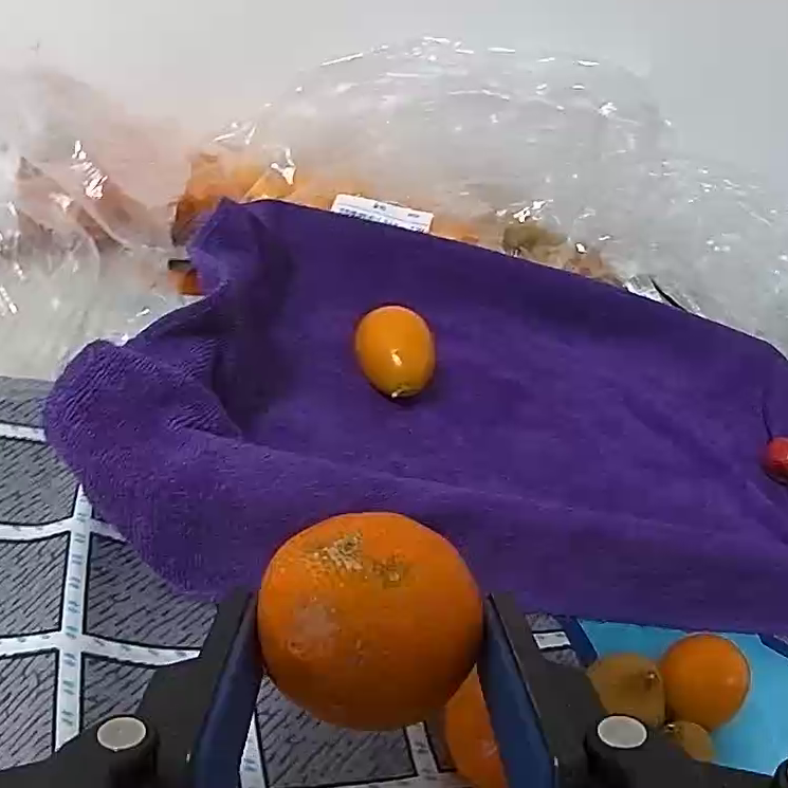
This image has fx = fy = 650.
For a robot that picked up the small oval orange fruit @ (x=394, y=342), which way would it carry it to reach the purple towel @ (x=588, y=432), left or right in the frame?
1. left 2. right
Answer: 2.
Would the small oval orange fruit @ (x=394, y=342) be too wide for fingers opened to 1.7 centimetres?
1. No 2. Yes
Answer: 2.
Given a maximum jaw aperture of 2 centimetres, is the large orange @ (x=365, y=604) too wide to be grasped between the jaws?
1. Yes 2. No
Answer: 1.
